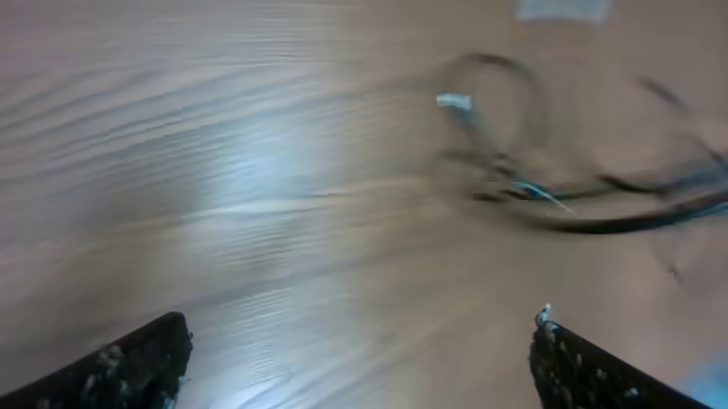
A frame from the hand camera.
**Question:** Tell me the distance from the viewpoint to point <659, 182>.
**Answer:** It's about 23.3 in away.

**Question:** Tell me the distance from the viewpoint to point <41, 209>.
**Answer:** It's about 10.6 in away.

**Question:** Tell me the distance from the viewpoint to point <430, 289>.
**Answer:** It's about 16.2 in away.

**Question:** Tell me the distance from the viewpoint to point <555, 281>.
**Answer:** It's about 19.4 in away.

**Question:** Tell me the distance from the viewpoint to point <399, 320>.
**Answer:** It's about 15.5 in away.

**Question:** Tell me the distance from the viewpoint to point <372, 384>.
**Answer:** It's about 15.0 in away.

